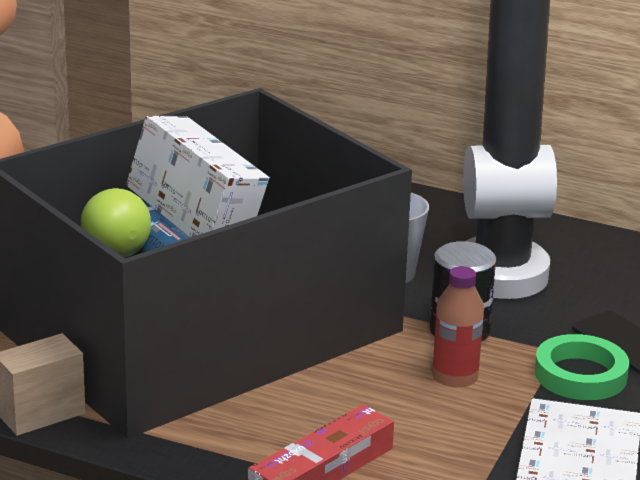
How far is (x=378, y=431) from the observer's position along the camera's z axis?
1882mm

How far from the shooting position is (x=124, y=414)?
190.8 cm

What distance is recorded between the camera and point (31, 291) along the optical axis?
2.013m

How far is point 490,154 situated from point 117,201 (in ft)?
1.602

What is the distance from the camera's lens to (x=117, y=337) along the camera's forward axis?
187.1 cm

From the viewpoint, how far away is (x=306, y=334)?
2034 mm

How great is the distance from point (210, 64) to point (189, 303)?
29.70 inches

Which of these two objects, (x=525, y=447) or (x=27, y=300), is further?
(x=27, y=300)

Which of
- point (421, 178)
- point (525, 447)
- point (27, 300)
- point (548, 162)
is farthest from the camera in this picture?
point (421, 178)

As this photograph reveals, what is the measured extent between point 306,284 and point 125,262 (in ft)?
0.866

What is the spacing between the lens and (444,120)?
245.2 centimetres

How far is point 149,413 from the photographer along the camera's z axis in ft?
6.313

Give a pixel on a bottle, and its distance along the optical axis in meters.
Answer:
[458,331], 1.995 meters

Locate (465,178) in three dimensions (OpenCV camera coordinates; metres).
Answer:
(0.187, -0.079, 2.228)

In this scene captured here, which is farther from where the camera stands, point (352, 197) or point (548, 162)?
point (548, 162)

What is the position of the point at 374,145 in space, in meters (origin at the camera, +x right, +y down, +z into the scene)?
(0.079, -0.137, 2.517)

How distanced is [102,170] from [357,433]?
0.494 metres

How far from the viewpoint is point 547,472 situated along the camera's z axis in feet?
6.039
